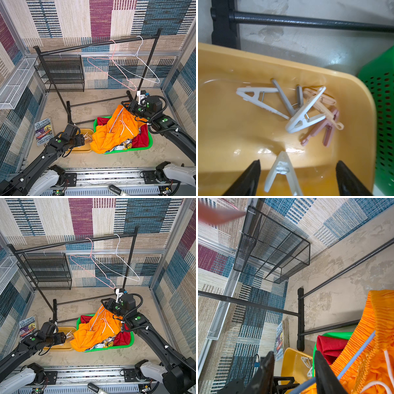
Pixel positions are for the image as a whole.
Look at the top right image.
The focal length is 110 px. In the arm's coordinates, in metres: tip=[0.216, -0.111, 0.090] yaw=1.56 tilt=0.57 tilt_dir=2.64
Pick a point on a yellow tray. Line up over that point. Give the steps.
Yellow tray: at (198, 101)
Where the gripper would land: (286, 133)
Gap right in the image ≈ -0.103 m
Gap up in the image ≈ 0.044 m
Image right, in the arm's axes = (cos(yaw), sin(yaw)) = (cos(1.56), sin(1.56)) = (0.011, 1.000)
Image up, in the arm's axes = (-sin(yaw), cos(yaw)) = (-1.000, 0.011)
Move = gap right × image right + gap up × image up = -0.103 × (0.011, 1.000) + 0.044 × (-1.000, 0.011) = (-0.045, -0.103) m
Target = tip + move = (0.216, -0.111) + (-0.045, -0.103) = (0.171, -0.214) m
Distance to move = √((-0.045)² + (-0.103)²) = 0.112 m
Lined up before the move (within 0.02 m)? 0.112 ≥ 0.02, so no
